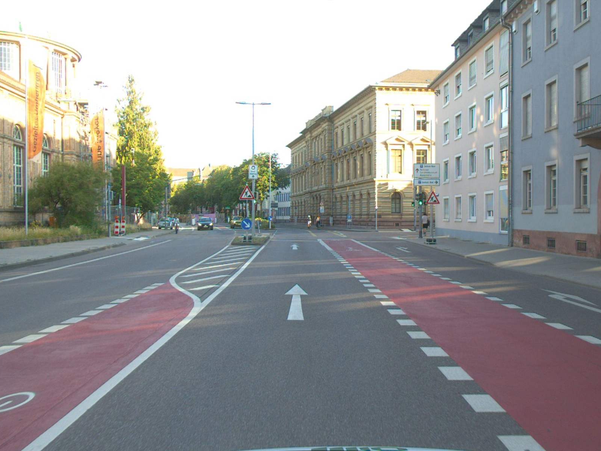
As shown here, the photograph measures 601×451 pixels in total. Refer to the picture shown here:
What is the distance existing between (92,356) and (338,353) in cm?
263

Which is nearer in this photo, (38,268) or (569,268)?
(569,268)

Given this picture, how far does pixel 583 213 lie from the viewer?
22792 millimetres

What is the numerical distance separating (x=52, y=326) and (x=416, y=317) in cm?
524

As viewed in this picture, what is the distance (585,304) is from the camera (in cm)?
1094

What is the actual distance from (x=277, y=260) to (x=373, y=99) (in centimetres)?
5608

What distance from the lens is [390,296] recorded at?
449 inches

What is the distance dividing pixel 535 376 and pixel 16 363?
520 cm

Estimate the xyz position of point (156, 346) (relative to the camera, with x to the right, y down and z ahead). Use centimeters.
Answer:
(-163, 131, 698)

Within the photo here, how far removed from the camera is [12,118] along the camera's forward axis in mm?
42661

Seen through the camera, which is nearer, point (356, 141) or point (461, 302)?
point (461, 302)

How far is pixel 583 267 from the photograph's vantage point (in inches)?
710

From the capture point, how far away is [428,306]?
10.3 meters

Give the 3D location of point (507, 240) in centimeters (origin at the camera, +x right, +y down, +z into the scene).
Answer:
(1085, 76, 3132)

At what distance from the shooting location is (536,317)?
9.27 meters

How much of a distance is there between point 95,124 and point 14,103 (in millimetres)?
6072

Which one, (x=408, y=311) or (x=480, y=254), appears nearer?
(x=408, y=311)

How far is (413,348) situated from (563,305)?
16.4 feet

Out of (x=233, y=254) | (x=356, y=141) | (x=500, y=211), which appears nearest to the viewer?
(x=233, y=254)

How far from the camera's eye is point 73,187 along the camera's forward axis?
137 feet

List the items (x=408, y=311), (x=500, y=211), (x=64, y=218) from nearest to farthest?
(x=408, y=311) < (x=500, y=211) < (x=64, y=218)

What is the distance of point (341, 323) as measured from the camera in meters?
8.73

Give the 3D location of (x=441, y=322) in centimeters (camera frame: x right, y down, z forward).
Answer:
(203, 133, 864)
